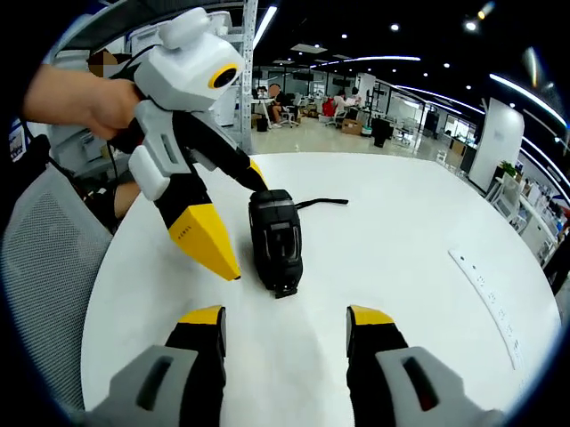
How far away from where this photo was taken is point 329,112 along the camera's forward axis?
174.09 inches

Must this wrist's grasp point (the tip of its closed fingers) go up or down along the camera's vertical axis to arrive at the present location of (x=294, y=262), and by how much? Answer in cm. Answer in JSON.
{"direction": "up", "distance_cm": 2.1}

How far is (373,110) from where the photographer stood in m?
4.208

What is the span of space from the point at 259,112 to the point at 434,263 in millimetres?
4398

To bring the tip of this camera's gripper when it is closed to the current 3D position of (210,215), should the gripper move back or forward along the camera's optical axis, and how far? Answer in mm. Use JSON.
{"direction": "back", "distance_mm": 32}

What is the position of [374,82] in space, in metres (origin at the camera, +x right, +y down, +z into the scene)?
(2.684, -4.297, 4.231)

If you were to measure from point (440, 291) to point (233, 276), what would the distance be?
26.3cm

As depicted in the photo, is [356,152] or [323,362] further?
[356,152]

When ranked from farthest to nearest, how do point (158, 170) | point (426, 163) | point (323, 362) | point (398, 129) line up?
point (398, 129) → point (426, 163) → point (323, 362) → point (158, 170)

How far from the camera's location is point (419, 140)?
13.699ft

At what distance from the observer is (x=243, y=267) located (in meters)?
0.214

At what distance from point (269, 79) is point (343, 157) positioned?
5.928m

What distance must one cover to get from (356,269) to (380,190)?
24.1 cm

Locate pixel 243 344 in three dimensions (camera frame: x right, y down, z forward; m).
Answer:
(-0.041, 0.115, 0.143)

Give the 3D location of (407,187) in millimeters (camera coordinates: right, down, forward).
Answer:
(311, -86, 416)

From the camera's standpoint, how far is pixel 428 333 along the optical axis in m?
0.141

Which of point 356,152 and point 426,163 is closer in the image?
point 426,163

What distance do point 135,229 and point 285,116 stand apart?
4.565 m

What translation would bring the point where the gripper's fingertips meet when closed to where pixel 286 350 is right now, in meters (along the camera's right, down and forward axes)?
(-0.006, 0.057, 0.016)

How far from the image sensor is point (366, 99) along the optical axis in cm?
430.2

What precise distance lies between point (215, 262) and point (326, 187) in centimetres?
31.9

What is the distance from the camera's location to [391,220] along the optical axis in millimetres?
301

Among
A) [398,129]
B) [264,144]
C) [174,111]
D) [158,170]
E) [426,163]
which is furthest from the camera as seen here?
[398,129]

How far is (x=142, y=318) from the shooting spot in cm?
14.1

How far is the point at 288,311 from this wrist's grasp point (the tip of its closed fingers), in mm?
58

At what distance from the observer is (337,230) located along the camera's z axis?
273mm

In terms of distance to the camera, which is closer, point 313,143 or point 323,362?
point 323,362
